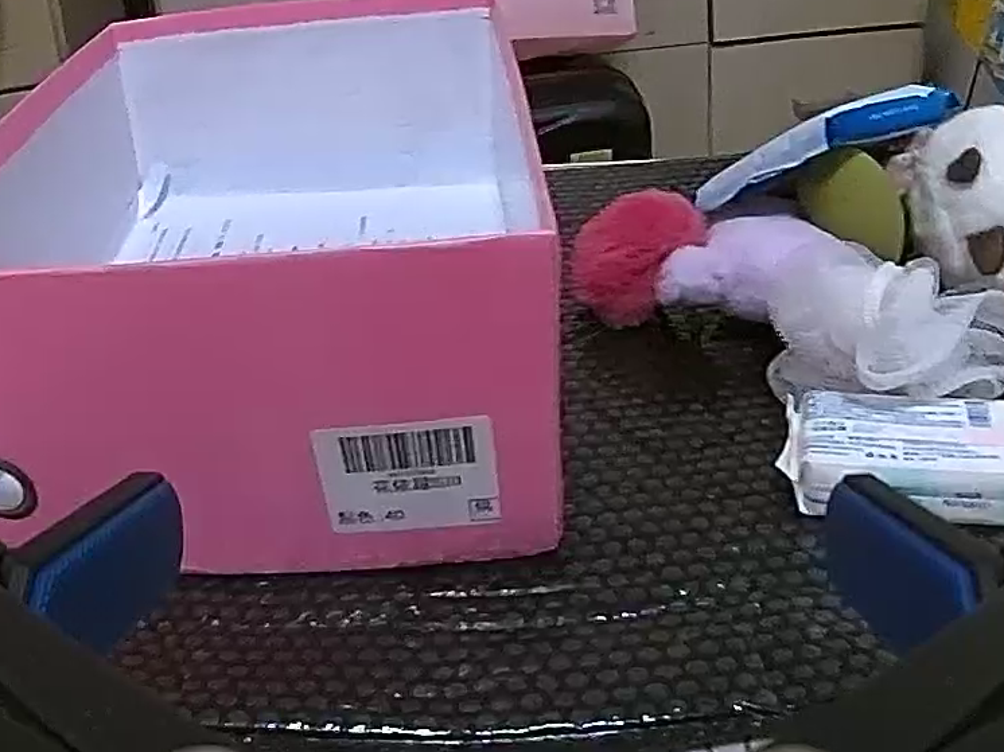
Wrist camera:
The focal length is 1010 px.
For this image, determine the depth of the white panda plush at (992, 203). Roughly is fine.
approximately 37 centimetres

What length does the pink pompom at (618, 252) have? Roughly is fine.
approximately 6 centimetres

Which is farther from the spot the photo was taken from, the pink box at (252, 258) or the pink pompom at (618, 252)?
the pink pompom

